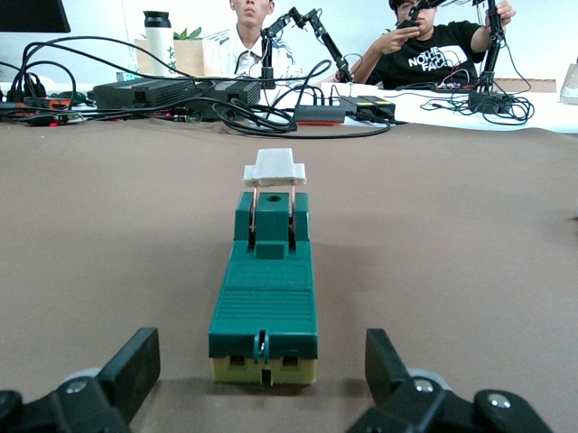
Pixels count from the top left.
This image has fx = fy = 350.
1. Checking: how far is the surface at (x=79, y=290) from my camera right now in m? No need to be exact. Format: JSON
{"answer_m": 0.20}
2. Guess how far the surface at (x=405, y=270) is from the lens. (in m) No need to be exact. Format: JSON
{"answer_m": 0.22}
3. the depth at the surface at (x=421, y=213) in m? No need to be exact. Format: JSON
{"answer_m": 0.30}
